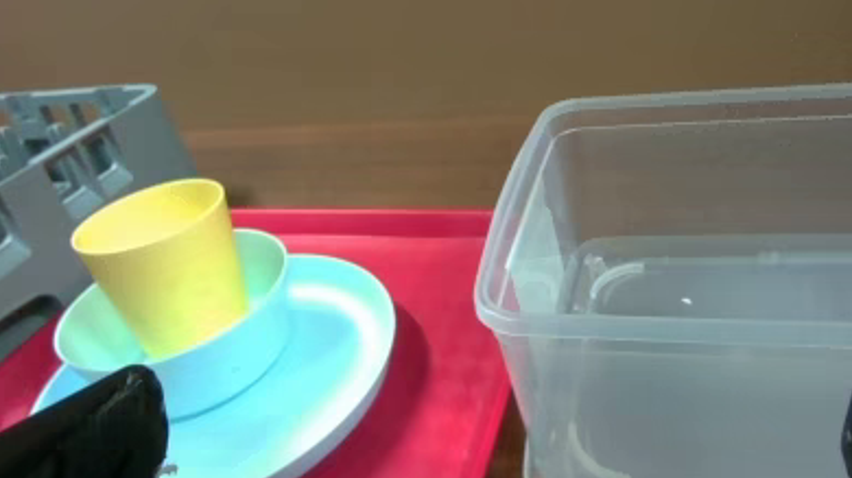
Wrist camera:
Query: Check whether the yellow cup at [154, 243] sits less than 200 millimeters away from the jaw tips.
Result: No.
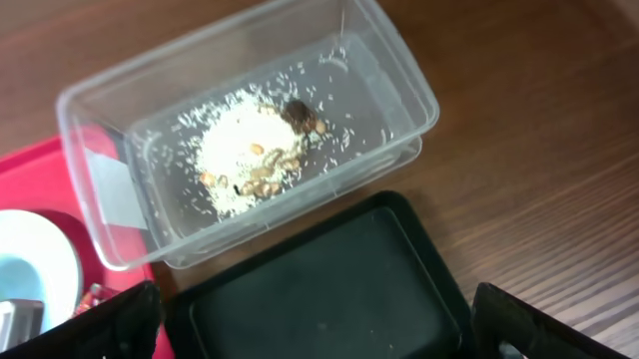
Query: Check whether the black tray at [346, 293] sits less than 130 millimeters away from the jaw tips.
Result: No.
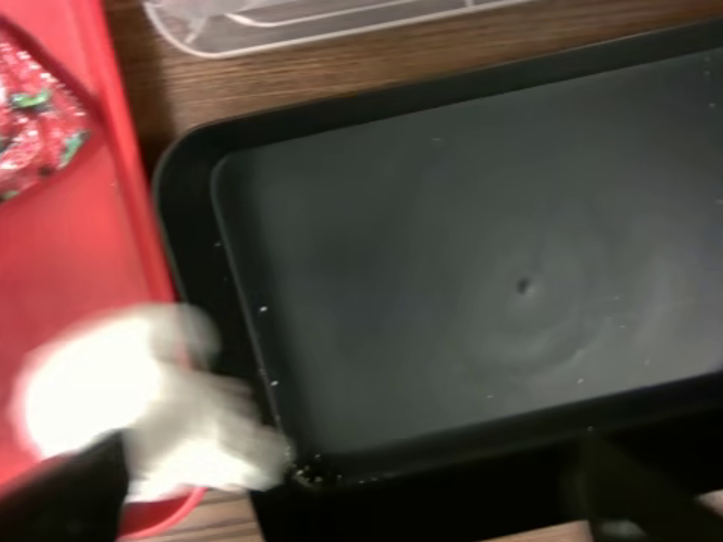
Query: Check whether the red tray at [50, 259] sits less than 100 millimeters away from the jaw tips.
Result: No.
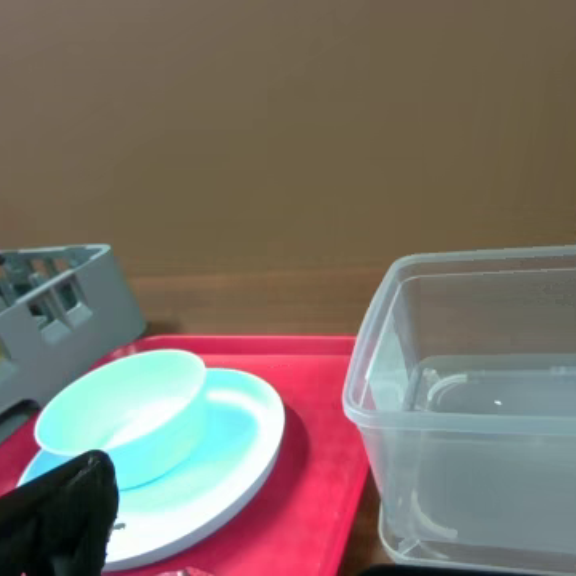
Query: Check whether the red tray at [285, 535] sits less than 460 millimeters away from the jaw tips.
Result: Yes.
